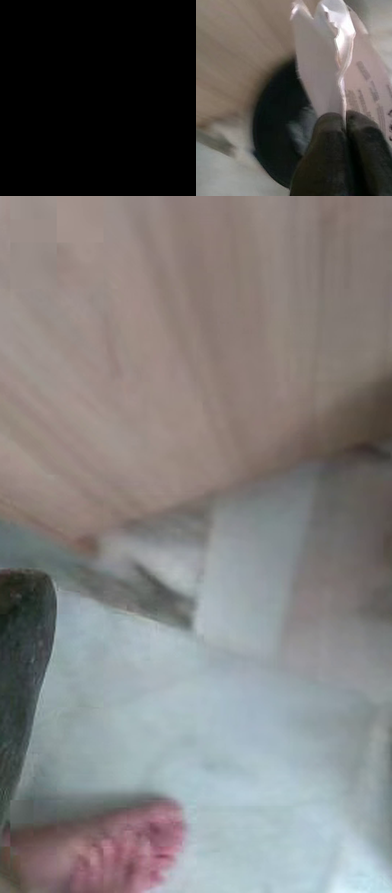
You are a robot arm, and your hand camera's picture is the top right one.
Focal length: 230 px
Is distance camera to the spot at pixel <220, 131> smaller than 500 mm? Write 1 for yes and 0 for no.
0
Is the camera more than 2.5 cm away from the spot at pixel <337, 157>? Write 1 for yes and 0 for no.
1
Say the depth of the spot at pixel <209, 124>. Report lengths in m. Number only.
0.876
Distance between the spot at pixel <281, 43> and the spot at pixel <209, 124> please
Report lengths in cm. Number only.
51.6
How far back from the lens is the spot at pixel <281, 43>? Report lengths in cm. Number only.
51.0
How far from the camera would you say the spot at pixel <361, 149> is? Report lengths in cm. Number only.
6.3
